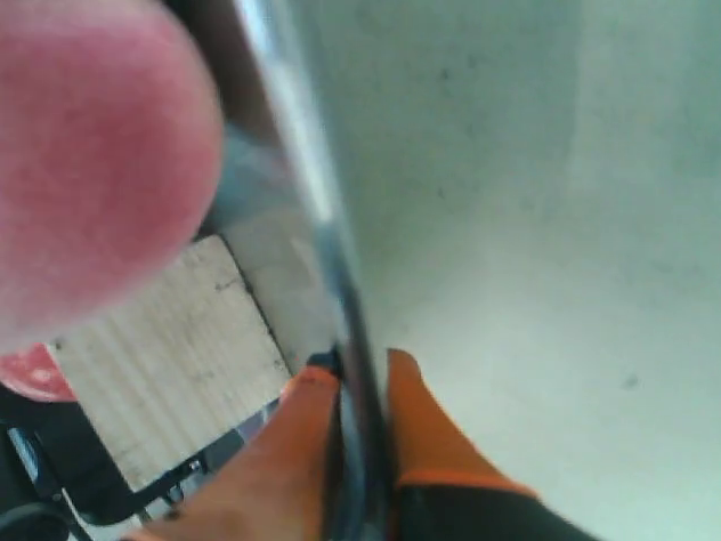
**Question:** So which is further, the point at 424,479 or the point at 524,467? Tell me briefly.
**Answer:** Farther: the point at 524,467

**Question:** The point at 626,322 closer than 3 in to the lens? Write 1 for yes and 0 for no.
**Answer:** 0

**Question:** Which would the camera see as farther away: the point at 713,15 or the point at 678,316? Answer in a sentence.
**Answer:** It's the point at 678,316.

